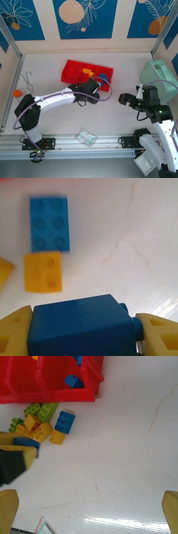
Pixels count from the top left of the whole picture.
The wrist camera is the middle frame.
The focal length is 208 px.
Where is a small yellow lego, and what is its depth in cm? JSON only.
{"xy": [43, 272], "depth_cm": 16.1}
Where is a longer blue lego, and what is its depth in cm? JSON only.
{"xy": [49, 223], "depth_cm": 17.3}
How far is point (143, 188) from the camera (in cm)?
20.6
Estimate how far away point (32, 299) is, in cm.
18.6
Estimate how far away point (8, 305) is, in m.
0.18
